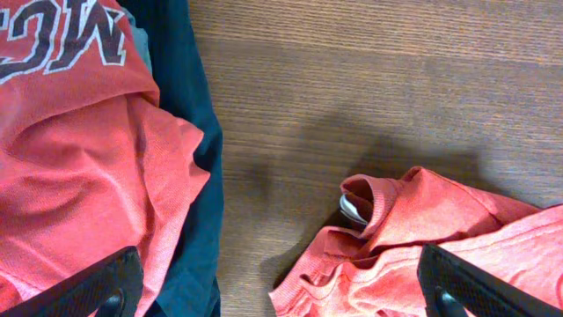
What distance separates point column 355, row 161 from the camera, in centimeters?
Estimated at 21.7 centimeters.
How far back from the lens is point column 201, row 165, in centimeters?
The camera is 17.6 centimeters from point column 201, row 165.
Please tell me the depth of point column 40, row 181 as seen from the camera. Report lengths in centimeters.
Maybe 12.7 centimeters.
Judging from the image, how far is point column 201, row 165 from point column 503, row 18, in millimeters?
It comes to 241 millimeters.
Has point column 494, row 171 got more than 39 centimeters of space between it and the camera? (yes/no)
no
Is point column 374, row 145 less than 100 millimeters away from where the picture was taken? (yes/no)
no
